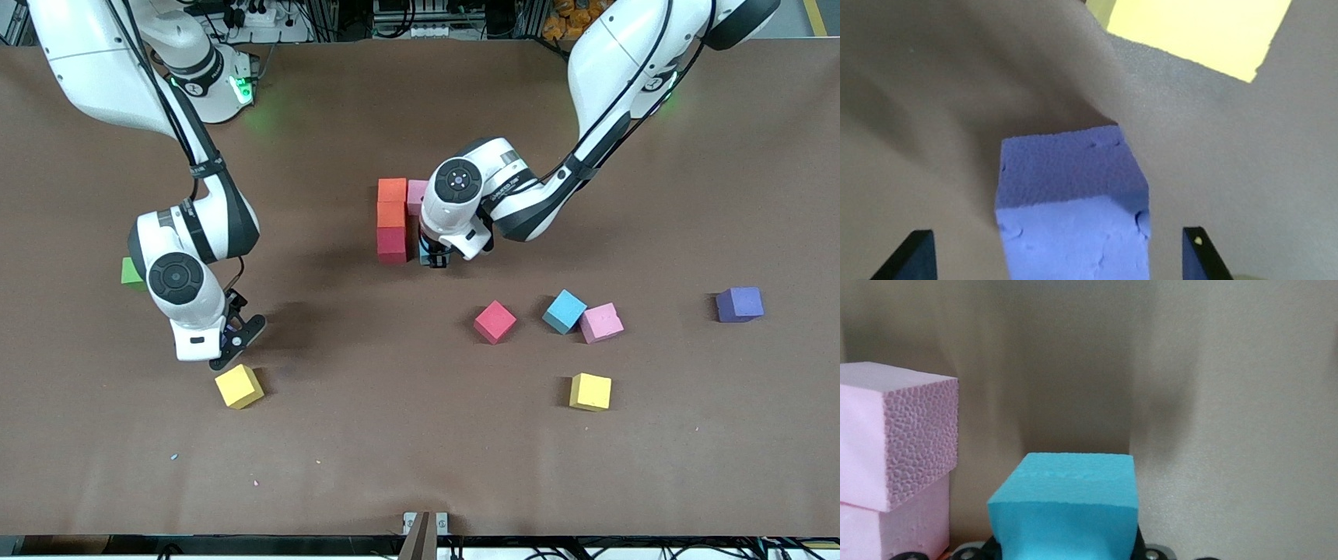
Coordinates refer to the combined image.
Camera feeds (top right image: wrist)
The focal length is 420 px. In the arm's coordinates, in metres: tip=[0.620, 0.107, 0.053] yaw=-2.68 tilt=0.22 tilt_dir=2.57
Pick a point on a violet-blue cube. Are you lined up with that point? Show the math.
Violet-blue cube: pixel (1075, 226)
Going straight down, the gripper lands at: (1060, 233)
Error right in the image ~ 0.005 m
Error up in the image ~ 0.004 m
Image right, in the arm's axes = (cos(yaw), sin(yaw)) = (cos(-2.68), sin(-2.68)) = (-0.895, -0.445)
Image up, in the arm's axes = (-sin(yaw), cos(yaw)) = (0.445, -0.895)
Move = error right * image right + error up * image up = 0.005 * (-0.895, -0.445) + 0.004 * (0.445, -0.895) = (-0.003, -0.006) m
Goal = tip + move = (0.620, 0.107) + (-0.003, -0.006) = (0.617, 0.101) m
Length of the move = sqrt((-0.003)**2 + (-0.006)**2) = 0.007 m
Lined up (within 0.02 m)? 0.007 < 0.02, so yes
